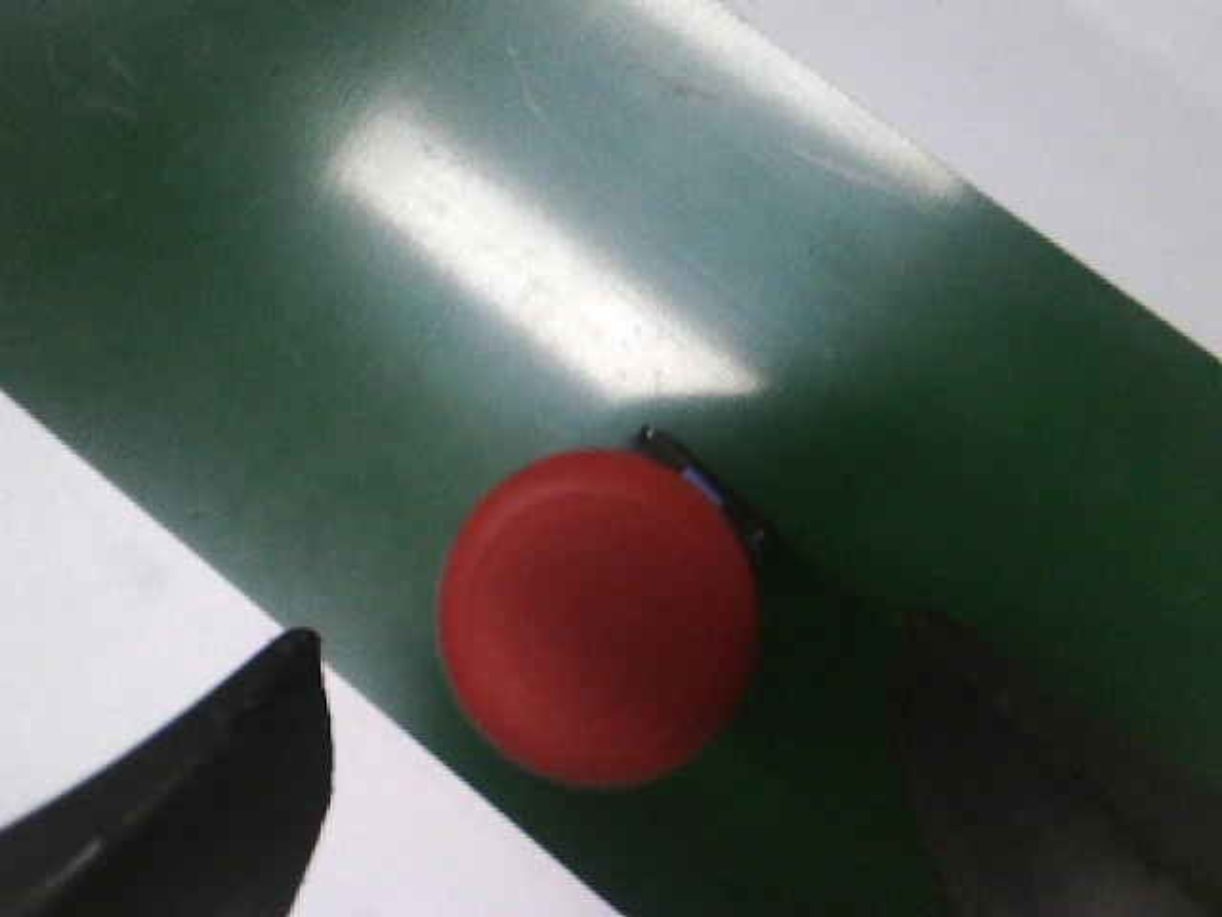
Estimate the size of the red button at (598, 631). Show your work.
Physical size: about 4.4 cm
Edges: (598, 451), (598, 786)
Apparent size = 786 - 451 = 335 px
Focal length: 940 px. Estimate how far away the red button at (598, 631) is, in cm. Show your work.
Depth = focal length * physical size / apparent size = 940 * 4.4 / 335 = 12.3 cm
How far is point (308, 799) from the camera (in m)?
0.103
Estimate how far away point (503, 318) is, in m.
0.184
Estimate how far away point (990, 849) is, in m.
0.090
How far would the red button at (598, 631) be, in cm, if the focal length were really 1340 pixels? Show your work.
Depth = focal length * physical size / apparent size = 1340 * 4.4 / 335 = 17.6 cm
